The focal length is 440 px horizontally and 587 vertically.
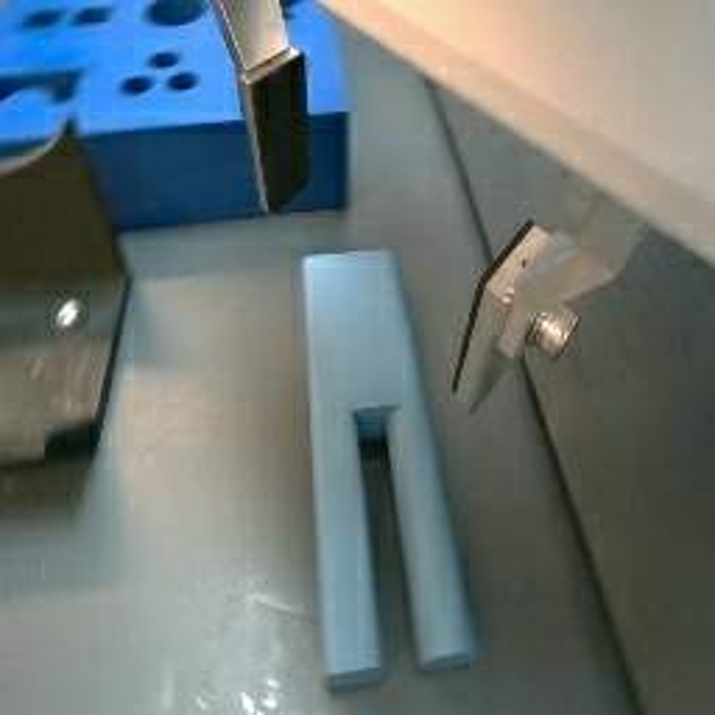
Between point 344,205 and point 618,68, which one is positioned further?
point 344,205

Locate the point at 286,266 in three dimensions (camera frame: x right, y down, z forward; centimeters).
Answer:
(-3.7, -4.0, 25.5)

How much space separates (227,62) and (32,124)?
11.0cm

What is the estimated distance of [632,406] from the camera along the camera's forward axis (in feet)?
0.57

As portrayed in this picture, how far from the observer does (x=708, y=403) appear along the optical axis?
154mm

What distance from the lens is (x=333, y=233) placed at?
270mm

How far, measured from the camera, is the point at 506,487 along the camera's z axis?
0.19 m

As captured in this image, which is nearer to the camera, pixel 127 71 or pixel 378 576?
pixel 378 576

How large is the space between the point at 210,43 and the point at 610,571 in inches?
12.16

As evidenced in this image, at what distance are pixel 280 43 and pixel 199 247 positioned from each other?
0.16 meters

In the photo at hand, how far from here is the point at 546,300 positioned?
0.10m

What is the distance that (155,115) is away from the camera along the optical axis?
0.24 metres

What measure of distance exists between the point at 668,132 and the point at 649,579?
14.1 cm

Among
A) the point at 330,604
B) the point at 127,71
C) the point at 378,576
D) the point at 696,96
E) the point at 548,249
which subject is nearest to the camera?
the point at 696,96

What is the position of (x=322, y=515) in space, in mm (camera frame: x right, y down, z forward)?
(-10, 45, 164)

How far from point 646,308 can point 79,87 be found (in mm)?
307

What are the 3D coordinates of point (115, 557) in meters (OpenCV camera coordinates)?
(-0.094, 0.060, 0.174)

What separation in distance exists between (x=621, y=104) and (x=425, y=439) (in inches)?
5.20

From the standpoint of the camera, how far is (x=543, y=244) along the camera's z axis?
0.10m

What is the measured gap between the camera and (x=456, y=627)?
0.15 metres

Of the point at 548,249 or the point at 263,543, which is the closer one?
the point at 548,249

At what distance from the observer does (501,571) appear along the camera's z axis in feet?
0.57

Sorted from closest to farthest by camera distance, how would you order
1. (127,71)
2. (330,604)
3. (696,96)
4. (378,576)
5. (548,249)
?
(696,96) < (548,249) < (330,604) < (378,576) < (127,71)
